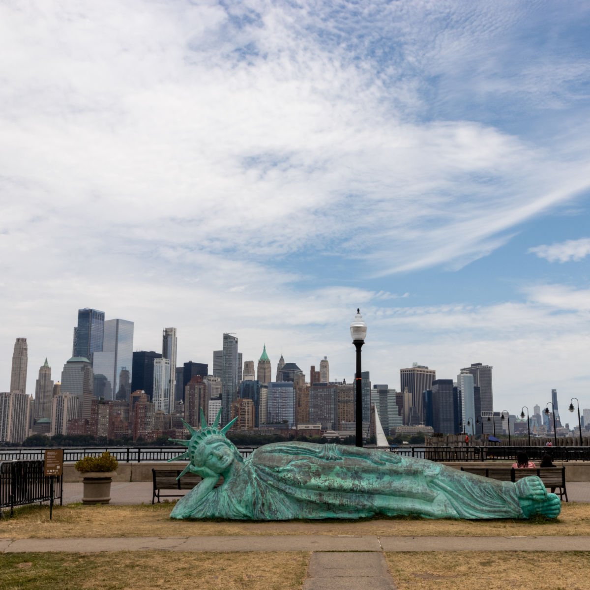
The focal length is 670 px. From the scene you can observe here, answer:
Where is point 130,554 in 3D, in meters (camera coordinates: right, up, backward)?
(-2.19, -3.45, -8.86)

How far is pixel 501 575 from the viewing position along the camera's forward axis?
752 cm

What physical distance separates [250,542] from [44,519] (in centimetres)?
504

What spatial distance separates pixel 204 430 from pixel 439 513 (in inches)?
181

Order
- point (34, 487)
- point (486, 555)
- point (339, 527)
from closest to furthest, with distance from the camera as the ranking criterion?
point (486, 555), point (339, 527), point (34, 487)

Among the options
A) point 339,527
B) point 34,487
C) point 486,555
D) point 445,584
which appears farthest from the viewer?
point 34,487

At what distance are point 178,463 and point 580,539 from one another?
1646 centimetres

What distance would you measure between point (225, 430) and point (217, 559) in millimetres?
4928

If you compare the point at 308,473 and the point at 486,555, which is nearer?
the point at 486,555

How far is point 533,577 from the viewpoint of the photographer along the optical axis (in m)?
7.39

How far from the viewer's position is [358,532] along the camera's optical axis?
1073 centimetres

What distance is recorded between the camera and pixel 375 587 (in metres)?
6.97

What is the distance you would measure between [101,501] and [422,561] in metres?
9.64

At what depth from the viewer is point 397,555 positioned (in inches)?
337

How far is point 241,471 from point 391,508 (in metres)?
2.80

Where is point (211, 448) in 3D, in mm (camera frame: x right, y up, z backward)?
(-1549, -2847, -12391)

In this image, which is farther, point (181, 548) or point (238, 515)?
point (238, 515)

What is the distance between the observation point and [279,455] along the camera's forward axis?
12.4m

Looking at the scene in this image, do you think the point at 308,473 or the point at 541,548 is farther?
the point at 308,473

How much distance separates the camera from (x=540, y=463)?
22141mm

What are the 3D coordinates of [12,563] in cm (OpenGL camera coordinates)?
(-353, -335, -833)

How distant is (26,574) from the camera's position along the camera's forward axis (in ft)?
25.2

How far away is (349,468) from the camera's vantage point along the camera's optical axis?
39.5 feet
